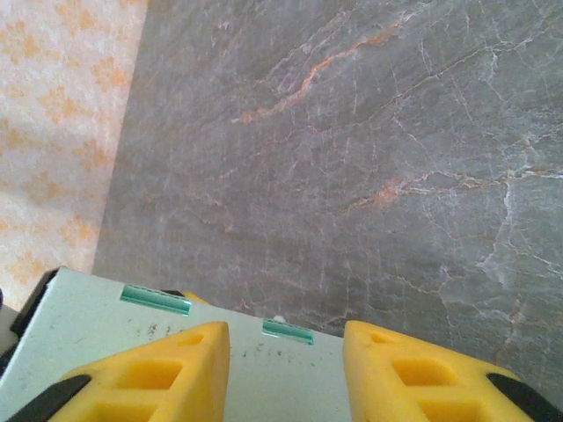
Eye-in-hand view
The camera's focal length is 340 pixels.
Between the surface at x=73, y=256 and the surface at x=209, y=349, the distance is sixty-seven centimetres.
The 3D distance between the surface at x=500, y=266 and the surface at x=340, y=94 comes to fourteen centimetres.
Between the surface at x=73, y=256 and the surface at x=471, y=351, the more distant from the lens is the surface at x=73, y=256.
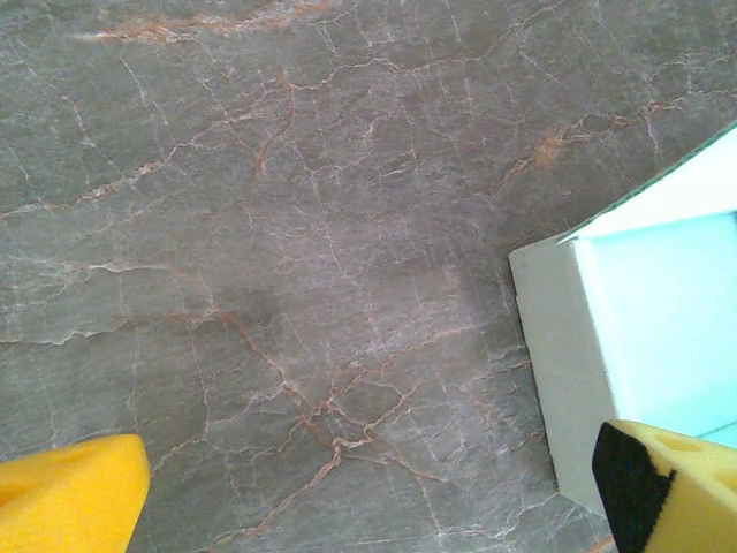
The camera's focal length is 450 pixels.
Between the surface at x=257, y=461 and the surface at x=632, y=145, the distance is twenty-one centimetres.
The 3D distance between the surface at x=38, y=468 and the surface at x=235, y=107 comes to thirteen centimetres.
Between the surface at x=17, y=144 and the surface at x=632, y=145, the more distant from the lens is the surface at x=632, y=145.
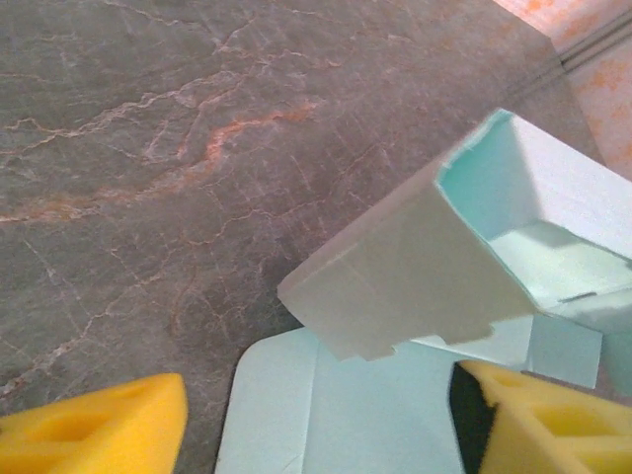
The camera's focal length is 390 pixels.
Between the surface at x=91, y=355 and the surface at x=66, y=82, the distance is eleven centimetres.
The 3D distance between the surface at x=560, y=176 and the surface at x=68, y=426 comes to thirteen centimetres.
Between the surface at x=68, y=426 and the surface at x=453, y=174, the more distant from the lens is the surface at x=453, y=174.
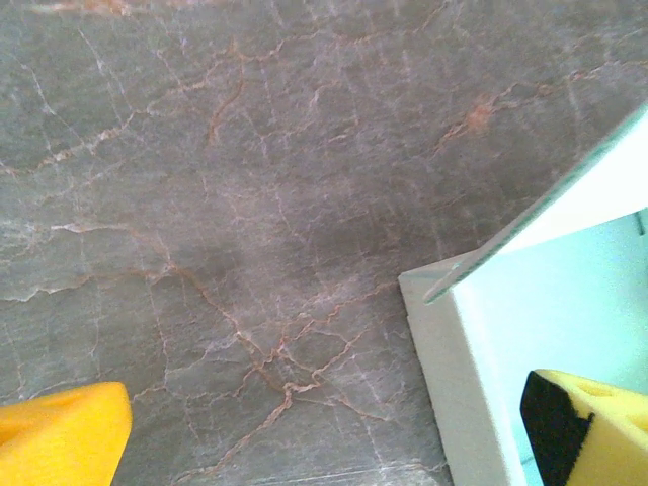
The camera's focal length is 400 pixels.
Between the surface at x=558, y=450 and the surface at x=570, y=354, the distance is fourteen centimetres.
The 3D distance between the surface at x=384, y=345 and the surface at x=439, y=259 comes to five centimetres.
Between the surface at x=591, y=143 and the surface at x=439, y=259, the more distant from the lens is the surface at x=591, y=143.
